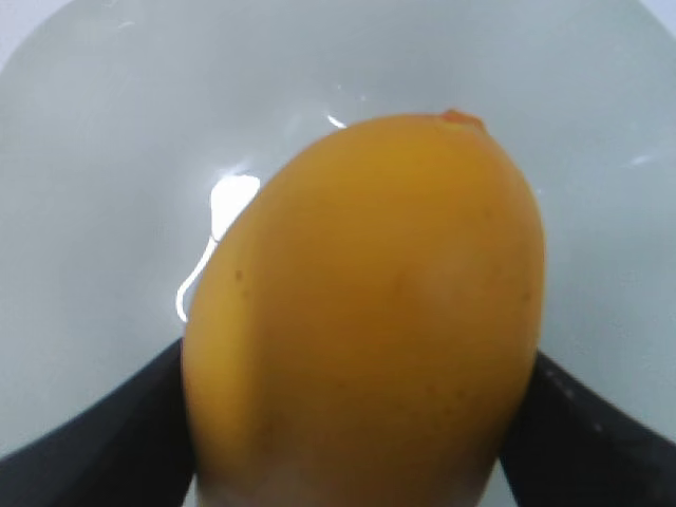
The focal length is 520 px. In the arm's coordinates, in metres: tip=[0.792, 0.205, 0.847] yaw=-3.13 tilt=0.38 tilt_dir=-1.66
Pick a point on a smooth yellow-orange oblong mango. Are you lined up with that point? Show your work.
Smooth yellow-orange oblong mango: pixel (365, 316)
Going straight down, the gripper lands at: (350, 388)
Error right in the image ≈ -0.001 m
Error up in the image ≈ 0.023 m
Image right, in the arm's axes = (cos(yaw), sin(yaw)) = (cos(-3.13), sin(-3.13)) = (-1.000, -0.012)
Image up, in the arm's axes = (-sin(yaw), cos(yaw)) = (0.012, -1.000)
Move = error right * image right + error up * image up = -0.001 * (-1.000, -0.012) + 0.023 * (0.012, -1.000) = (0.001, -0.023) m
Target = tip + move = (0.792, 0.205) + (0.001, -0.023) = (0.793, 0.182) m
Length of the move = sqrt(0.001^2 + (-0.023)^2) = 0.023 m
Lined up (within 0.02 m)? 0.023 >= 0.02, so no
